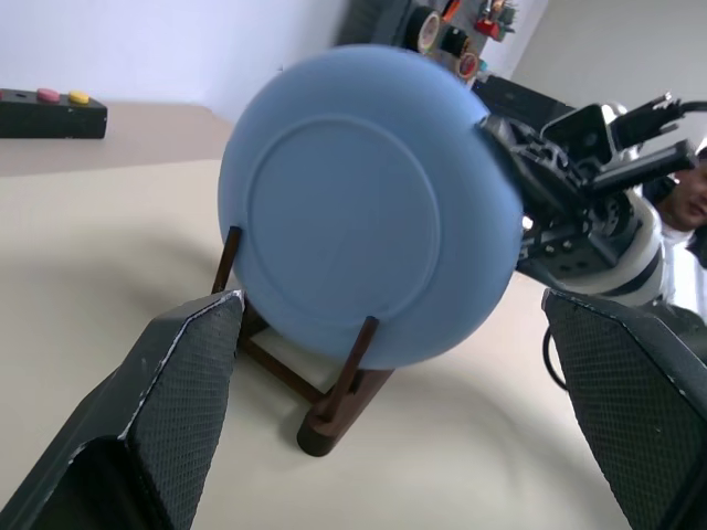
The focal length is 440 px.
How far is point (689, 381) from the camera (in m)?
0.06
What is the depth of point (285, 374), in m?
0.30
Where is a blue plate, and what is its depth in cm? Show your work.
Position in the image: (337, 245)
Endpoints: (312, 60), (423, 359)
Span in the image = √((423 - 312)² + (359 - 60)²) = 319 px
Actual span ≈ 17.7 cm
Depth = focal length · actual span / span in the image = 440 · 17.7 / 319 = 24.4 cm
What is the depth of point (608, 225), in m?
0.23
